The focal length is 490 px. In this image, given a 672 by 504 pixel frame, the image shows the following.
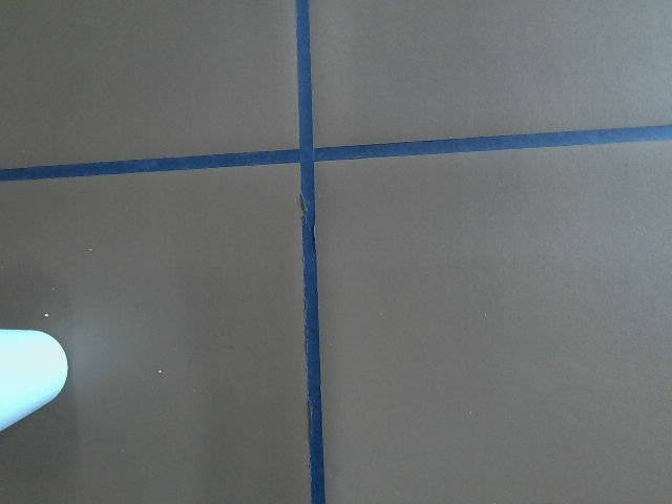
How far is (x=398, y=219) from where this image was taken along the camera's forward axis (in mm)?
353

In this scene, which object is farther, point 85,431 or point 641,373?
point 85,431

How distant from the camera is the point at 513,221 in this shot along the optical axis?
346mm

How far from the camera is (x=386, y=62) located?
1.175 ft

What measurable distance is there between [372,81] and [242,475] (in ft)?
1.00

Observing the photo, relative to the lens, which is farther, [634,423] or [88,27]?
[88,27]

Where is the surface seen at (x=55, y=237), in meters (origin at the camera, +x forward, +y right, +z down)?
(0.377, -0.220, -0.010)

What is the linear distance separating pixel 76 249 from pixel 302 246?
0.582 feet

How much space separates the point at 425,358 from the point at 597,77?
9.24 inches

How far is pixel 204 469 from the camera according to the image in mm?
360

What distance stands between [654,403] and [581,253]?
11.4 cm

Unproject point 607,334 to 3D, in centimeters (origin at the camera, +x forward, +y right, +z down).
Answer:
(33.7, 18.8, 5.8)

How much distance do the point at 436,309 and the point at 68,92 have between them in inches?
12.94

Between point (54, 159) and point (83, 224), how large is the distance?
0.188 ft

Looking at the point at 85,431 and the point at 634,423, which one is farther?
the point at 85,431

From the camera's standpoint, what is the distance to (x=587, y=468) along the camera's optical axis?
33.5 cm

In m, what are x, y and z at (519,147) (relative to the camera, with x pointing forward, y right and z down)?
(0.347, 0.130, -0.074)

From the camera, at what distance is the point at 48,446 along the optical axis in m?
0.37

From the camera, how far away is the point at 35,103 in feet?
1.26

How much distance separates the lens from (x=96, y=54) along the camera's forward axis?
0.38 metres

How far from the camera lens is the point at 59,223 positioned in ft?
1.24
